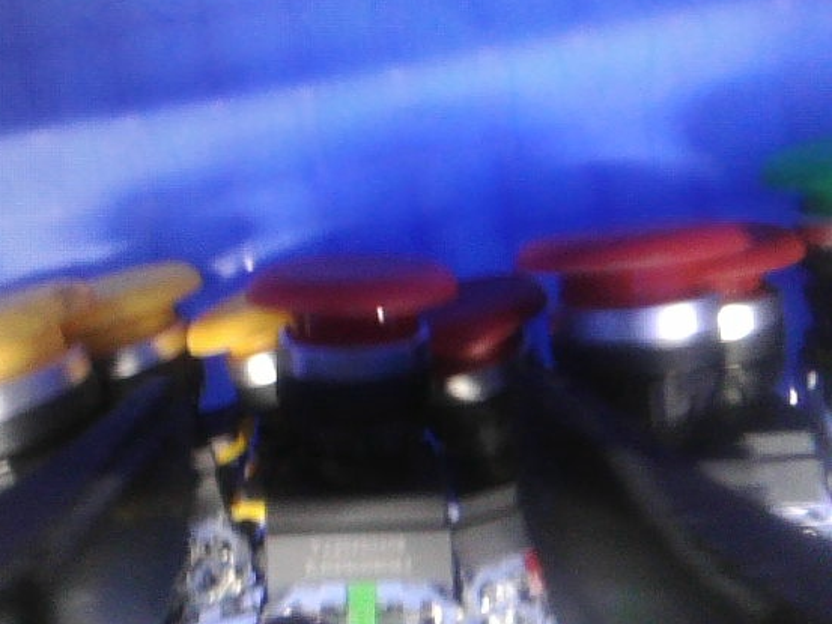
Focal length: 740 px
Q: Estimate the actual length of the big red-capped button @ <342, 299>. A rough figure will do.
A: 3 cm.
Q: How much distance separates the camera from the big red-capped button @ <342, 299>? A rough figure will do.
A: 12 cm.
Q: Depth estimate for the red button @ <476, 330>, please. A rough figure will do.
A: 15 cm.
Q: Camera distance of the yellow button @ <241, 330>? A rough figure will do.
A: 15 cm.
